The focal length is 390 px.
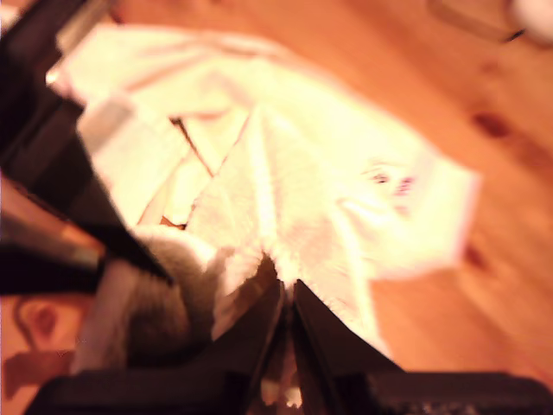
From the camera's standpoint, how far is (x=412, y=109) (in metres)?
0.356

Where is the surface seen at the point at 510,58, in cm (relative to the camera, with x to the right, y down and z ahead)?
(23.9, -15.7, 41.4)

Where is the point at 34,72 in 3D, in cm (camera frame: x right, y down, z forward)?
(-7.6, -4.2, 12.1)

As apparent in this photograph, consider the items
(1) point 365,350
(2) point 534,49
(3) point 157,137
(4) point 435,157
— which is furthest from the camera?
(2) point 534,49

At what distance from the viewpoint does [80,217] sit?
0.427ft

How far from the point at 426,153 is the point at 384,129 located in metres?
0.042

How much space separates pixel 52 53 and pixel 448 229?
29.0cm

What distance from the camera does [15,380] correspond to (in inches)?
8.59

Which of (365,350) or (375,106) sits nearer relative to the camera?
(365,350)

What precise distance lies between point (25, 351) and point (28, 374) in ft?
0.043

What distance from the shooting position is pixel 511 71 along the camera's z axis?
407 millimetres

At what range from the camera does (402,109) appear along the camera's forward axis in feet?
1.159

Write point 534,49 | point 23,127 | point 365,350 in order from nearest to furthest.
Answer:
point 365,350, point 23,127, point 534,49

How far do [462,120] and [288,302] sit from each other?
318 millimetres

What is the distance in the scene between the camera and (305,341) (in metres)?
0.099

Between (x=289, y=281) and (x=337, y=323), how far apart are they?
31 millimetres

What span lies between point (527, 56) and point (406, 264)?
0.962 ft

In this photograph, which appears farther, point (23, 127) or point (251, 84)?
point (251, 84)

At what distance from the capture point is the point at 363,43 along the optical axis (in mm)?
373

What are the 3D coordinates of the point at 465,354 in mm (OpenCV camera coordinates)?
(131, 105, 282)

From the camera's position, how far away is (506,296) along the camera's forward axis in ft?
1.010

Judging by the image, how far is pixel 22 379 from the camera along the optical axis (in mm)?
219

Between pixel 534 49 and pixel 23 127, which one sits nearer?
pixel 23 127
